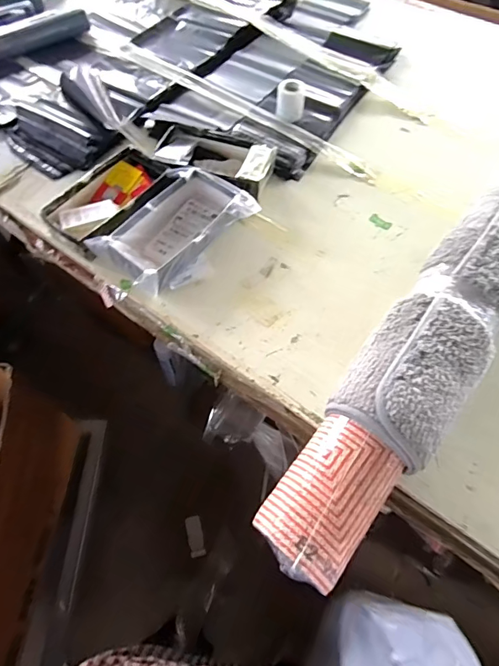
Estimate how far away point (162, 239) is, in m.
0.717
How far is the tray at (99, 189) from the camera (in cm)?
78.1
